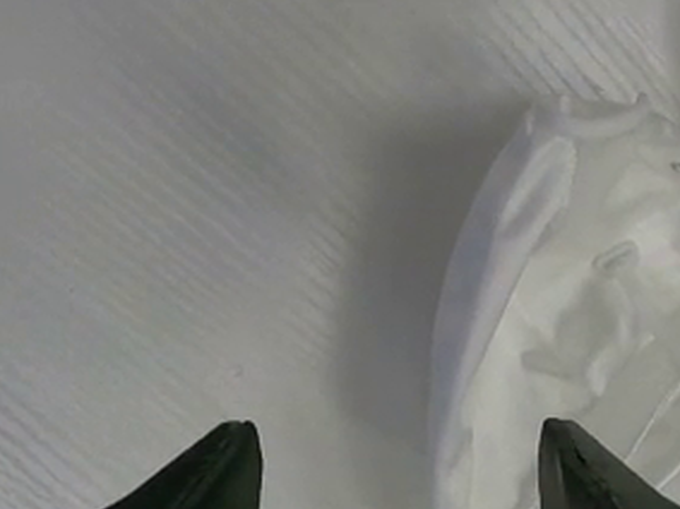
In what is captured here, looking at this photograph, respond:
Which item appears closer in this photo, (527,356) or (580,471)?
(580,471)

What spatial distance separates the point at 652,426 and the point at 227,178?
13.7 centimetres

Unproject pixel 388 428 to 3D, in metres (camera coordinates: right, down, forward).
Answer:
(0.015, 0.053, 0.281)

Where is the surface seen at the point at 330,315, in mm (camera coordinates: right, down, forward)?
(-3, 18, 272)

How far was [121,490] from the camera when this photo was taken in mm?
267

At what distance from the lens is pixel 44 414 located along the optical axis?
0.259m

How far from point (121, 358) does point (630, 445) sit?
145 millimetres

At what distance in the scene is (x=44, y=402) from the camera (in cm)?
25.8

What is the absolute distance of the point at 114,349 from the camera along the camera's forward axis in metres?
0.260

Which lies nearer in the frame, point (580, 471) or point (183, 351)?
point (580, 471)

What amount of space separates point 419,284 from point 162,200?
0.252 feet

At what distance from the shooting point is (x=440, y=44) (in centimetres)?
26.5

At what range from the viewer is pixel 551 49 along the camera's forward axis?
272mm

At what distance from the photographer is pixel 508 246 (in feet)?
0.685

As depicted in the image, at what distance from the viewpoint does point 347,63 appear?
0.261 m

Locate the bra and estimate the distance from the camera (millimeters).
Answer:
(589,282), 273 millimeters
